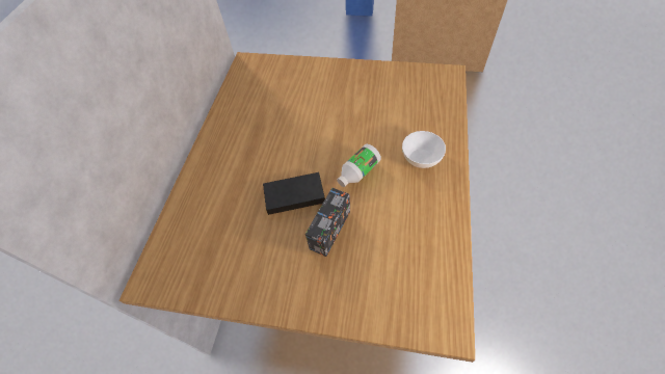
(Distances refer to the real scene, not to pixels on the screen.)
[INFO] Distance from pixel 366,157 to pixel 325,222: 245 mm
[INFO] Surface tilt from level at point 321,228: 0 deg
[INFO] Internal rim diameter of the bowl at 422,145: 118 mm
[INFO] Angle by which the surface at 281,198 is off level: 0 deg
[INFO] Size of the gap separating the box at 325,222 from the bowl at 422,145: 215 mm
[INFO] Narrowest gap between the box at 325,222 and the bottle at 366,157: 52 mm
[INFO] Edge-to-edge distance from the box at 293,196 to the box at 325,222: 25 mm
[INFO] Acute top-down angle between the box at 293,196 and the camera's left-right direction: 12 deg
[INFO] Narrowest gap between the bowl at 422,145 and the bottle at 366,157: 64 mm
